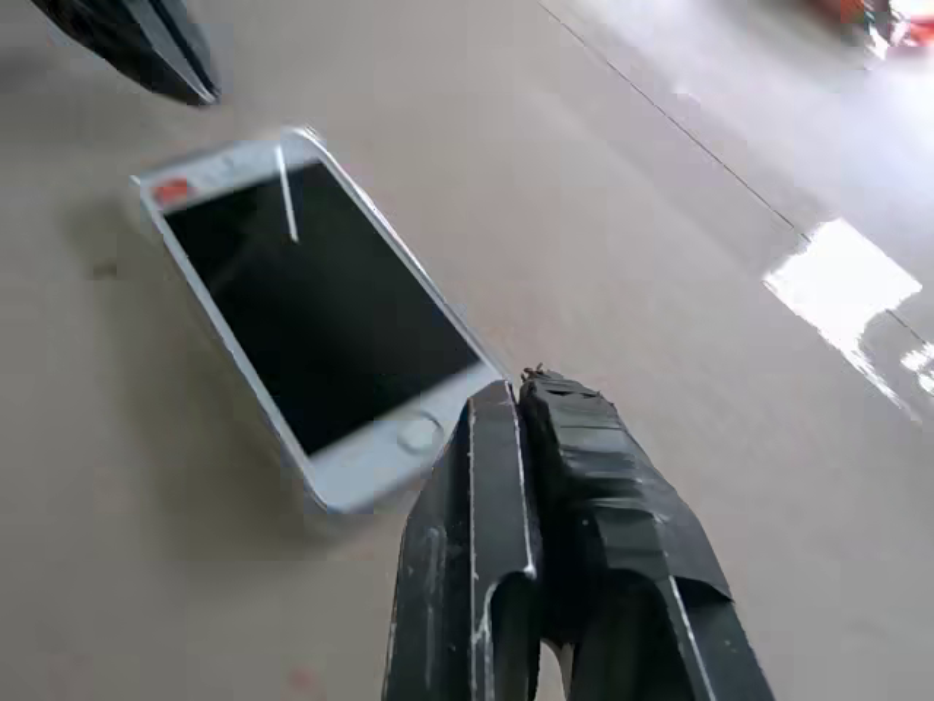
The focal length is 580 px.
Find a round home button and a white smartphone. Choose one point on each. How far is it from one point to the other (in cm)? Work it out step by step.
Round home button: pixel (419, 434), depth ≈ 15.1 cm
White smartphone: pixel (358, 397), depth ≈ 15.1 cm
Gap in the image plane ≈ 1.9 cm
Depth gap = 15.1 - 15.1 = 0.0 cm
Total distance = √(gap in the image plane² + depth gap²) = √(1.9² + 0.0²) = 1.9 cm
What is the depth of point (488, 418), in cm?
7.9
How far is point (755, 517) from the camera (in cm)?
15.6
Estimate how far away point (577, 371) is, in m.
0.17
